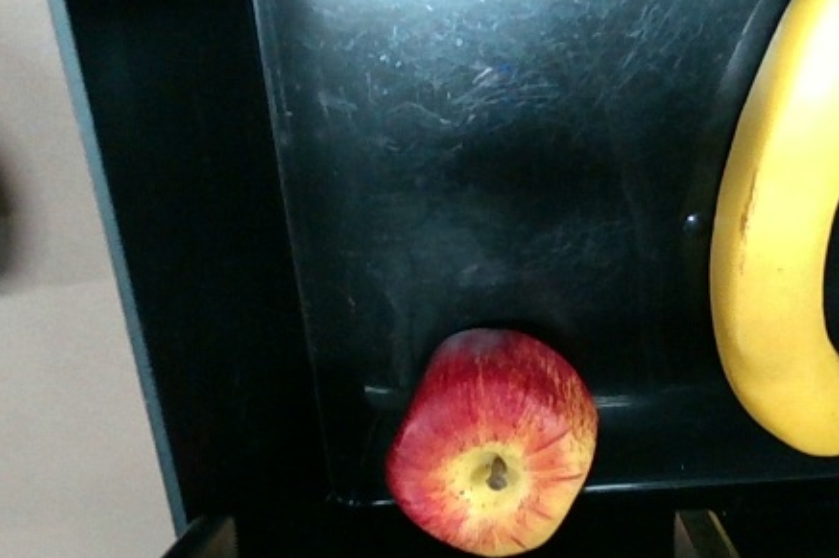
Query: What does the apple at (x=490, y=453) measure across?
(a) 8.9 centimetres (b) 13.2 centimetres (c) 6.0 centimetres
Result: c
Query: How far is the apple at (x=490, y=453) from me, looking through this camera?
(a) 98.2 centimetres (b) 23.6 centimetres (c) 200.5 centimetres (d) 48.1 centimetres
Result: b
